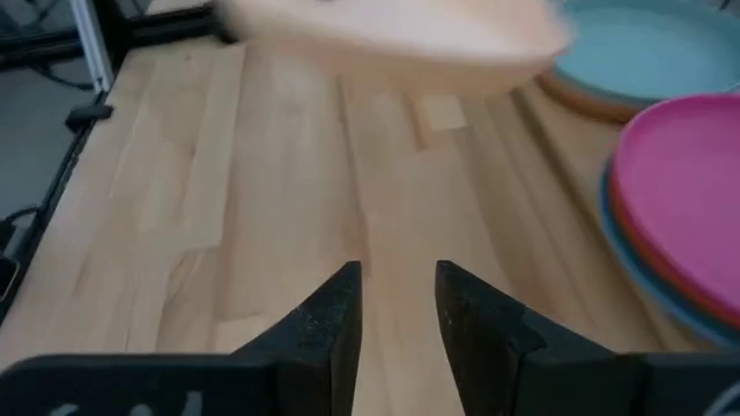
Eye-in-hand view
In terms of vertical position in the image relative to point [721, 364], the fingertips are further up.
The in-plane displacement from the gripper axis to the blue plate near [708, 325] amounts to 17 cm to the right and 7 cm down.
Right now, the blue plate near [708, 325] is 19 cm from the gripper tips.
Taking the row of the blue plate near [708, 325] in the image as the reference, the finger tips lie above it.
